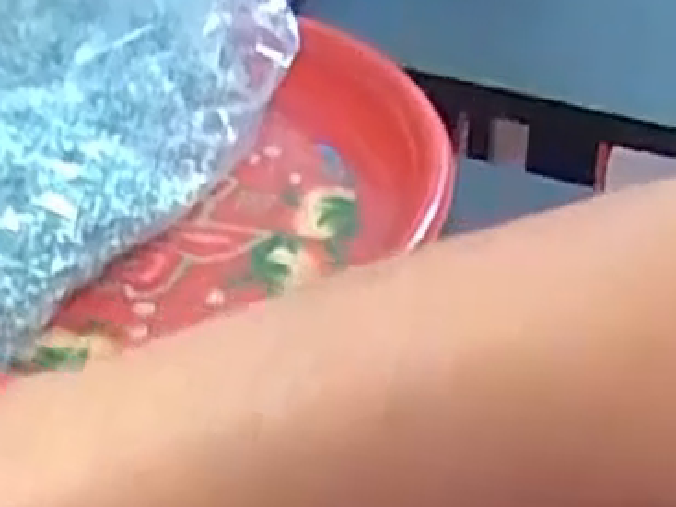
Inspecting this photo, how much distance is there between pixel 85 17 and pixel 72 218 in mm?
109

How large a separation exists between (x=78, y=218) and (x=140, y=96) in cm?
7.7

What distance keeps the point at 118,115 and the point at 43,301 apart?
0.298 ft

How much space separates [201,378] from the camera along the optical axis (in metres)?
0.271

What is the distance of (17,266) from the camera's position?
0.416m

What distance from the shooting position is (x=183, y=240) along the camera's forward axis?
0.475m

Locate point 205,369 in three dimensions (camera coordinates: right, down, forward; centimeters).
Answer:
(-2.6, 2.2, 27.4)

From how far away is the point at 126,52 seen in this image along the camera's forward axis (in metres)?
0.494

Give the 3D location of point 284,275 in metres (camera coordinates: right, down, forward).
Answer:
(-0.017, 0.007, 0.462)

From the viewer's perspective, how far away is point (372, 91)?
0.511 m

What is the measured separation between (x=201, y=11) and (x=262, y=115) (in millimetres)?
44

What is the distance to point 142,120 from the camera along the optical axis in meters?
0.490

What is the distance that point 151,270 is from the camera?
46.1cm

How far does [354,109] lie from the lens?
0.513 meters

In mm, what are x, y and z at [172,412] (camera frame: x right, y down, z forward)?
(-30, 29, 262)

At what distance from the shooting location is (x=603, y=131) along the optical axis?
0.557 metres
